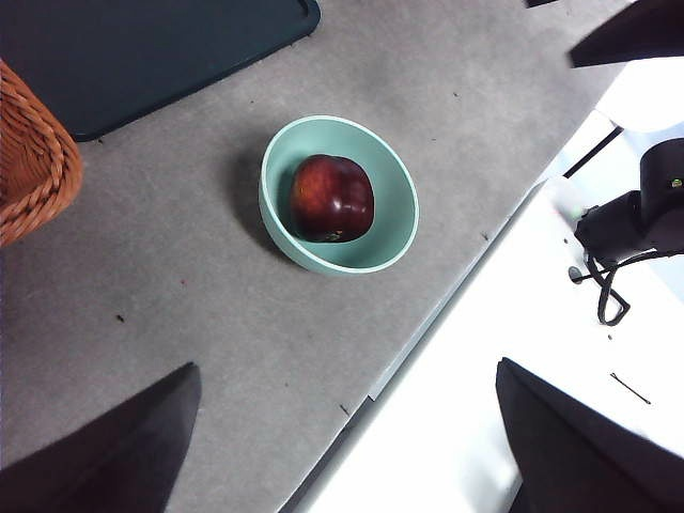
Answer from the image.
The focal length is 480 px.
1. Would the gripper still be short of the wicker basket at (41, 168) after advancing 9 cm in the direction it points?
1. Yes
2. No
1.
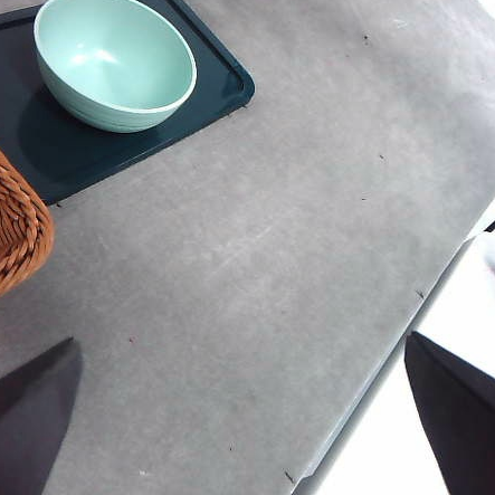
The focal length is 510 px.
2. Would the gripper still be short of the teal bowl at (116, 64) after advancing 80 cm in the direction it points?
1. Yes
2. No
2.
